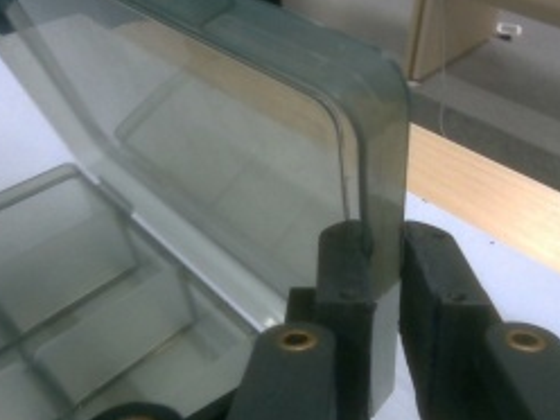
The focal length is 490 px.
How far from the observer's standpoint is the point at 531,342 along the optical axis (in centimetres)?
6.5

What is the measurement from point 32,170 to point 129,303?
17.1cm

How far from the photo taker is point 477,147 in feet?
4.755

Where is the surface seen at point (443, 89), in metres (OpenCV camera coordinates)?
(0.584, -0.431, 1.709)

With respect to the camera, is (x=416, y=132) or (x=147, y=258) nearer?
(x=147, y=258)

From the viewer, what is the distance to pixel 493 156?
141.4 centimetres

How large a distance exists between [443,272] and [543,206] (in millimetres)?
284

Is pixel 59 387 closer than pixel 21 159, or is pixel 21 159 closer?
pixel 59 387

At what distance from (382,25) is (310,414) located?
7.395 ft

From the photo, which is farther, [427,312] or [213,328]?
[213,328]

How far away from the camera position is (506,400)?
57 millimetres

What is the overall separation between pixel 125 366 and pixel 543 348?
0.620 feet

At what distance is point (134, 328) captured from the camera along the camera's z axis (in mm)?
209

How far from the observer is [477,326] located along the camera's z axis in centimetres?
7.2

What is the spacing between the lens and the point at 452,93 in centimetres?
169.1

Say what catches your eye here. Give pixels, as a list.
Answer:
- raised lid (231, 136)

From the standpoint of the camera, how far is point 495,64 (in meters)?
1.848

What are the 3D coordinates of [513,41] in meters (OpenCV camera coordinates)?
(0.985, -0.711, 1.992)
